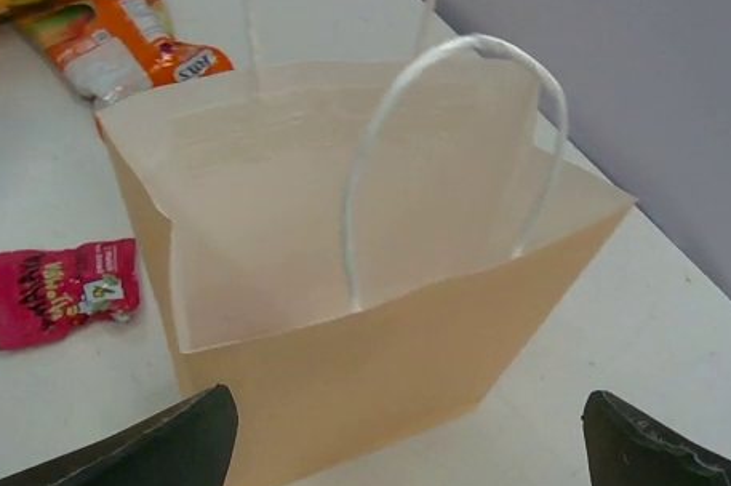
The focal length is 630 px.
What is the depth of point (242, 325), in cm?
44.3
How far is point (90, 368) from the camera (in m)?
0.463
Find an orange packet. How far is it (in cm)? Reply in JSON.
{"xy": [112, 45], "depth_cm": 54.9}
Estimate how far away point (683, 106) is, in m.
0.569
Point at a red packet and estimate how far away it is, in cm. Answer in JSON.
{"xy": [45, 293], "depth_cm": 47.2}
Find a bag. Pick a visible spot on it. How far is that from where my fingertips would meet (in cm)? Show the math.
Where the fingertips would meet: pixel (409, 405), depth: about 14.9 cm
Bag: pixel (391, 229), depth: about 41.5 cm
Forward = object depth - fingertip depth = 41.5 - 14.9 = 26.6 cm
Right of the fingertips: about -2.3 cm
Down from the fingertips: about -8.7 cm
Distance = sqrt(forward^2 + right^2 + down^2) = sqrt(26.6^2 + (-2.3)^2 + (-8.7)^2) = 28.1 cm
